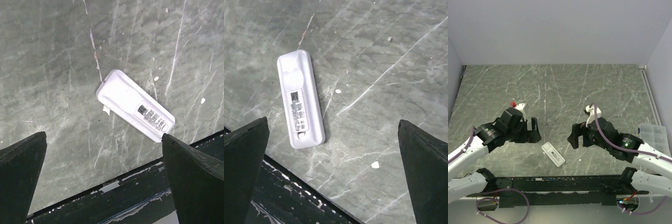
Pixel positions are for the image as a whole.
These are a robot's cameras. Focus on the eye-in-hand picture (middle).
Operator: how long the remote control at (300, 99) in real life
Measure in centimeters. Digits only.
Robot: 13.1
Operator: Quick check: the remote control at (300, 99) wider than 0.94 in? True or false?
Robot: True.
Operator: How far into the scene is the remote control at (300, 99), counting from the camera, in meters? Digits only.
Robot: 0.303
